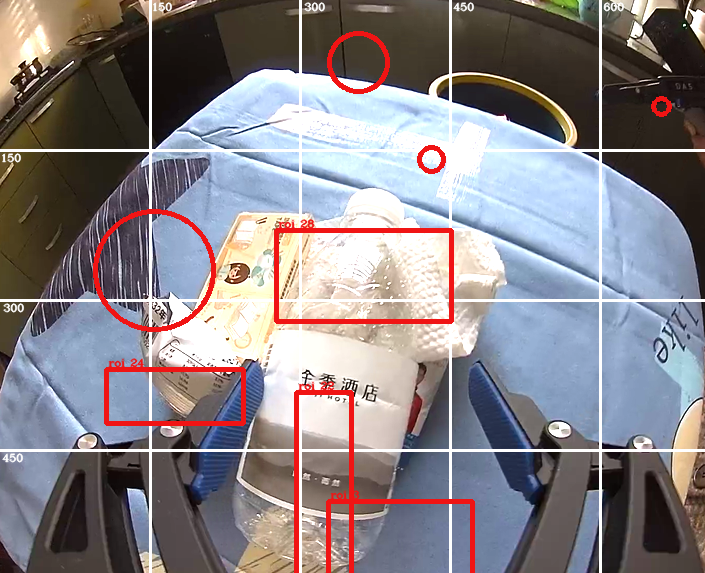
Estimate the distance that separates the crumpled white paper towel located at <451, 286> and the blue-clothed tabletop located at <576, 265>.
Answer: ~120 millimeters
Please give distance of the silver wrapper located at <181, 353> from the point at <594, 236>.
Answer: ~289 millimeters
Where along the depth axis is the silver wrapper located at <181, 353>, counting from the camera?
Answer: ~123 millimeters
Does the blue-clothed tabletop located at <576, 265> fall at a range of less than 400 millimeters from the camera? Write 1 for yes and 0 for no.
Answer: 1
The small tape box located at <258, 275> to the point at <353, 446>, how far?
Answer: ~117 millimeters
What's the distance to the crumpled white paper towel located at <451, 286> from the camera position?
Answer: ~152 millimeters
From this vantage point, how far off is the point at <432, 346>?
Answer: ~140 millimeters
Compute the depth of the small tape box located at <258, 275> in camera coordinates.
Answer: ~182 millimeters
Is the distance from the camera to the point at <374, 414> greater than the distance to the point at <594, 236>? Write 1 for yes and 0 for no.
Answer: 0
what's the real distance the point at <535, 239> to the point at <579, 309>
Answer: ~61 millimeters
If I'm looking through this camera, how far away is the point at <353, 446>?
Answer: ~100 millimeters
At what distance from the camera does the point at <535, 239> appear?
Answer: ~202 millimeters
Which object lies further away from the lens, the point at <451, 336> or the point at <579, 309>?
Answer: The point at <579, 309>
